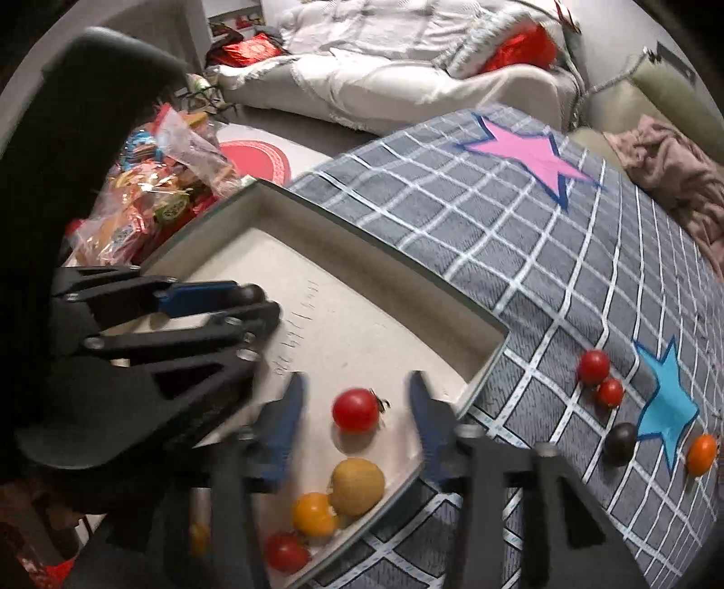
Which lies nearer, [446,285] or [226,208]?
[446,285]

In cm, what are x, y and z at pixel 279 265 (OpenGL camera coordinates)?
(-5.2, 3.0, -18.6)

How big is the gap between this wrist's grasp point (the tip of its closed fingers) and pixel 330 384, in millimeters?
20

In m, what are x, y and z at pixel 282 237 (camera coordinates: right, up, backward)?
(-0.055, 0.054, -0.199)

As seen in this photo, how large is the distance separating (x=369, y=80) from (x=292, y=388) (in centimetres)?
121.1

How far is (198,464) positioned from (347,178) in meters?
0.240

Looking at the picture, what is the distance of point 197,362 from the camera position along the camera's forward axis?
0.075 meters

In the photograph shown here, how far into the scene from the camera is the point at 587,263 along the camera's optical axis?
17.5cm

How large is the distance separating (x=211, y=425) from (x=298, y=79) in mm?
1596

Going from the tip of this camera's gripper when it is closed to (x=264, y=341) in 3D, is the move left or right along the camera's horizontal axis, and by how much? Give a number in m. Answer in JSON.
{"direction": "left", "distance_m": 0.054}

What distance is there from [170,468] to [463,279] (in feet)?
0.581

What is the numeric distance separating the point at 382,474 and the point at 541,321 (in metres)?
0.133

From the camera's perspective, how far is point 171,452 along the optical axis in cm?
5.4

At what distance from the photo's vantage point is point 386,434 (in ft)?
0.420

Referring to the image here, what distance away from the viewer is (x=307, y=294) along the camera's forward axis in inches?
6.79

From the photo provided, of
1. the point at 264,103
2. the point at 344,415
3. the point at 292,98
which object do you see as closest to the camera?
the point at 344,415

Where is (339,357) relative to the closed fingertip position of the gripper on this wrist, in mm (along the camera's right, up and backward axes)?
(-10, 11, -21)

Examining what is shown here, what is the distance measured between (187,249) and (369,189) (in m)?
0.159

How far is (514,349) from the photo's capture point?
14.8 centimetres

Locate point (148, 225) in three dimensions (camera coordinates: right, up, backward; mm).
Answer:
(-388, 158, -401)

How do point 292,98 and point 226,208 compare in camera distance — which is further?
point 292,98

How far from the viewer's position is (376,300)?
166 mm

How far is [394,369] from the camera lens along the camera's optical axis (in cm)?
14.5

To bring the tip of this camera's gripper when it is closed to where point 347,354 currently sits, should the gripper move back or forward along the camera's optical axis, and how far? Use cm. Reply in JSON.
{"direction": "forward", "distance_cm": 2.1}

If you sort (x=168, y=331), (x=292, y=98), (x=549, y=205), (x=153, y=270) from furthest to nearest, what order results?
(x=292, y=98)
(x=549, y=205)
(x=153, y=270)
(x=168, y=331)

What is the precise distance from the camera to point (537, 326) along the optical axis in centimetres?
15.1

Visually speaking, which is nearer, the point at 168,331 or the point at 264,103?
the point at 168,331
